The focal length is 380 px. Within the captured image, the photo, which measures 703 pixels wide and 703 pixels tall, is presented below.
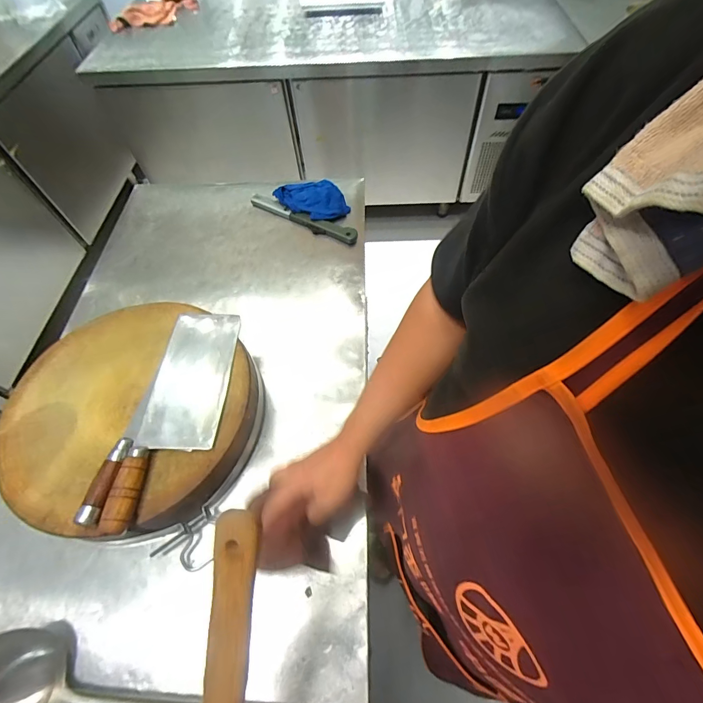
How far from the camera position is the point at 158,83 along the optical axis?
4.744ft

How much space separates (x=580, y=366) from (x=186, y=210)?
3.141 ft

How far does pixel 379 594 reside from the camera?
1.164m

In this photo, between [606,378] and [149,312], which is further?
[149,312]

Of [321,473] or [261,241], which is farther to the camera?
[261,241]

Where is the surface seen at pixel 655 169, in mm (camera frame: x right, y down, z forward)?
(123, -74, 145)

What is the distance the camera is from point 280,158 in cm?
176.1

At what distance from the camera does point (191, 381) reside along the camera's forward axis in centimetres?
58.3

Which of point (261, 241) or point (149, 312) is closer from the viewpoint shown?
point (149, 312)

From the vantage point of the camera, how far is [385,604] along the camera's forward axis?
1.145 m

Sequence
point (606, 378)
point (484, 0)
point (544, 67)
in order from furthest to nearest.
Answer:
1. point (484, 0)
2. point (544, 67)
3. point (606, 378)

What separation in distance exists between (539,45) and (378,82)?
0.648m

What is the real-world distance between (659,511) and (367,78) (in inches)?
65.09

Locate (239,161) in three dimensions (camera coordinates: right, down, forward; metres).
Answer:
(-0.527, -0.901, 1.763)

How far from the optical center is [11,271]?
1.853 metres

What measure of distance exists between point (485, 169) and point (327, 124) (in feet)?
2.371

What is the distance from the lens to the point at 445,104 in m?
1.483

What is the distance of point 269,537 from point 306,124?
1.561 metres

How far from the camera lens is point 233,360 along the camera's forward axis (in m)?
0.613

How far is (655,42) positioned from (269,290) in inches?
27.33

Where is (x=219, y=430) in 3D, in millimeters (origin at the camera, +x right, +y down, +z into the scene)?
(-186, 110, 545)

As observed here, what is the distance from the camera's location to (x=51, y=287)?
2.027 metres

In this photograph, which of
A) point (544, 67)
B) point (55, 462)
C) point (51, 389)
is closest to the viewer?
point (55, 462)
